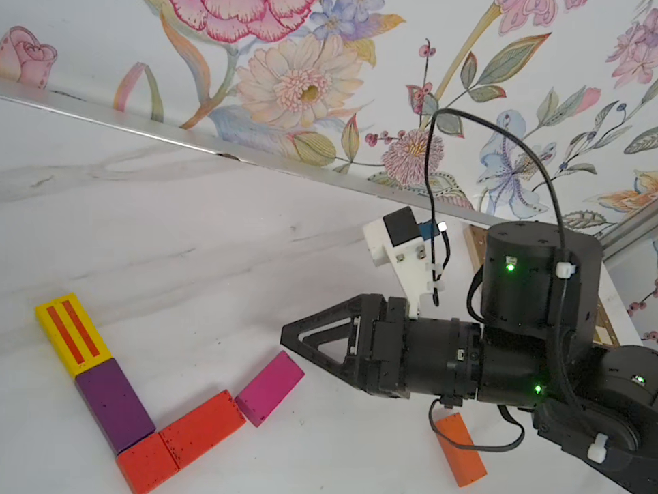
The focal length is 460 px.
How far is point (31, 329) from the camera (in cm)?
33.6
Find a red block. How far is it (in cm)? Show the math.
Pixel: (204, 430)
Edge pixels: (169, 451), (237, 407)
Size in pixels = sqrt((237 - 169)^2 + (451 - 407)^2) = 81 px
Physical size: about 5.7 cm
Depth = focal length * physical size / size in pixels = 460 * 5.7 / 81 = 32.4 cm
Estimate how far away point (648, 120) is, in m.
0.65
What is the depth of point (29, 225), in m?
0.37
